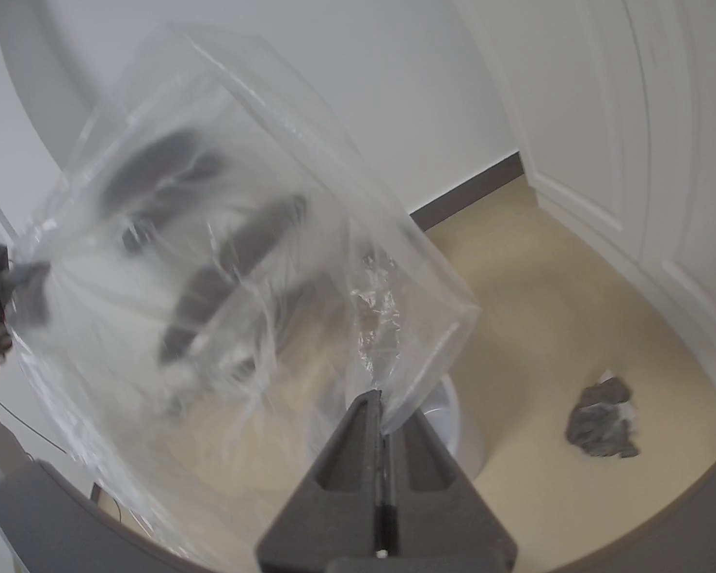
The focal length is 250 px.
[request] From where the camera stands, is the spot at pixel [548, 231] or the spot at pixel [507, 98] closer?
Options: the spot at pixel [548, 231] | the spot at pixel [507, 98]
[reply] the spot at pixel [507, 98]
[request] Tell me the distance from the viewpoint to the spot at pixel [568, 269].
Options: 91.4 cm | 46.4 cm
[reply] 46.4 cm
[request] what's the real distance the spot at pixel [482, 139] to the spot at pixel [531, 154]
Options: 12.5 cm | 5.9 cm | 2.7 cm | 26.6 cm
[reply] 26.6 cm
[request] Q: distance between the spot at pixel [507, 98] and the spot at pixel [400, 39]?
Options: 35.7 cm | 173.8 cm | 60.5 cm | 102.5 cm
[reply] 35.7 cm
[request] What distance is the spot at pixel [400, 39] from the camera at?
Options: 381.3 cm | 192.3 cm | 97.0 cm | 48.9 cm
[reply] 48.9 cm
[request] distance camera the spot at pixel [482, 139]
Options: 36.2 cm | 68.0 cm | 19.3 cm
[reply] 68.0 cm
